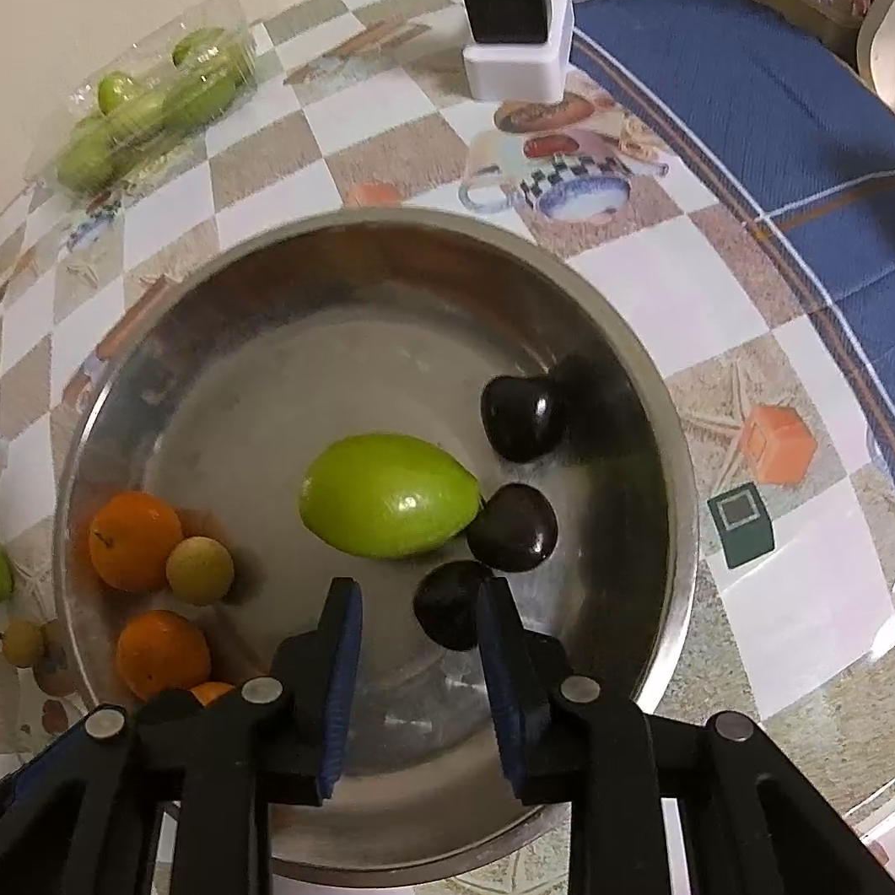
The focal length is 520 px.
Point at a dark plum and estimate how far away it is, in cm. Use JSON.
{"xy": [450, 603], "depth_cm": 14.7}
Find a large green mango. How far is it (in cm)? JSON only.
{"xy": [385, 504], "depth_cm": 14.5}
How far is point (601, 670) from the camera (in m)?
0.14
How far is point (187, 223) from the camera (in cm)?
25.1
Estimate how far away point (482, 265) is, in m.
0.17
